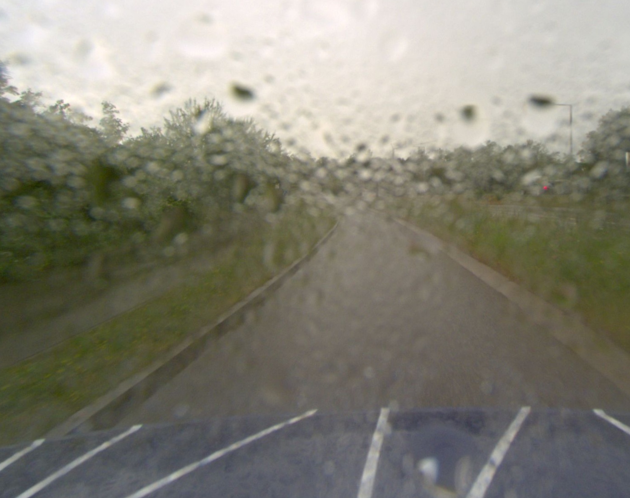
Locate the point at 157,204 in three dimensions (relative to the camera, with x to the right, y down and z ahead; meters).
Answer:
(-5.50, -1.70, 16.22)

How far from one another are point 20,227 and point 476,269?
10.1 metres

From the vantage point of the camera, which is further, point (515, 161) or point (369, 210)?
point (515, 161)

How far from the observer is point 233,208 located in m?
28.8

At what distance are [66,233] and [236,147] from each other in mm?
18449

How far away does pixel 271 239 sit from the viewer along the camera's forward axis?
12.7 meters

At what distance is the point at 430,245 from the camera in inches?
543

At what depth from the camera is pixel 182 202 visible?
18.3 metres

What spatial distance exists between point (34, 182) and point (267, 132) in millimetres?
17772

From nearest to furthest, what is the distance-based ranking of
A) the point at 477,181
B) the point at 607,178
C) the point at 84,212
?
the point at 84,212
the point at 607,178
the point at 477,181

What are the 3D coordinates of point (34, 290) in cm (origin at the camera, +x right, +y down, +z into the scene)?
(-473, 65, 837)

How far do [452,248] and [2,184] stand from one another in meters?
11.2

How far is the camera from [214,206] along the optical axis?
26534 mm

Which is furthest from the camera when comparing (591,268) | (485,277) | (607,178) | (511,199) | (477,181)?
(477,181)

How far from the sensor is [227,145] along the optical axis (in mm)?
24895

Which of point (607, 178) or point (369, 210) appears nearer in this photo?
point (607, 178)

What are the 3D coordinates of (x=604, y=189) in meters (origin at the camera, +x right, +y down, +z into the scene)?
(21.08, -4.13, 26.65)

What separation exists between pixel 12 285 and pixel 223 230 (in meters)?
10.1

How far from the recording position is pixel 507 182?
59.5m

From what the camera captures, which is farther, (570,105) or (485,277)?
(570,105)

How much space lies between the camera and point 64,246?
1084cm

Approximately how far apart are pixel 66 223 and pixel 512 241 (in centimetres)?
1107

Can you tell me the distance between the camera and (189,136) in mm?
26472
